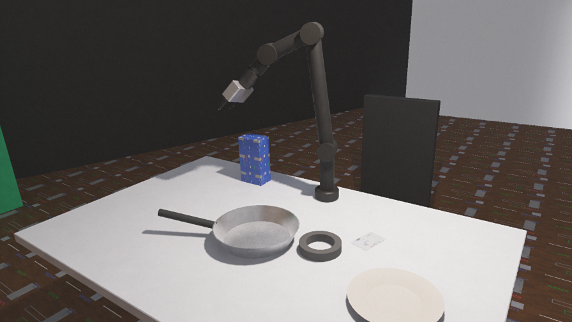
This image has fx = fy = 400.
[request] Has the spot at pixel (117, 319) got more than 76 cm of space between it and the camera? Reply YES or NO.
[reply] YES.
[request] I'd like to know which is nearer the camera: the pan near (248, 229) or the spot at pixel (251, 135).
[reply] The pan near (248, 229).
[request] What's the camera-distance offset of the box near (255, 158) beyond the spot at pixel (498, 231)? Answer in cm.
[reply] 32 cm.
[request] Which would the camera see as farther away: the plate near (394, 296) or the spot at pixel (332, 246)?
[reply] The spot at pixel (332, 246).
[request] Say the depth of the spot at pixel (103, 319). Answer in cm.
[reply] 180 cm.
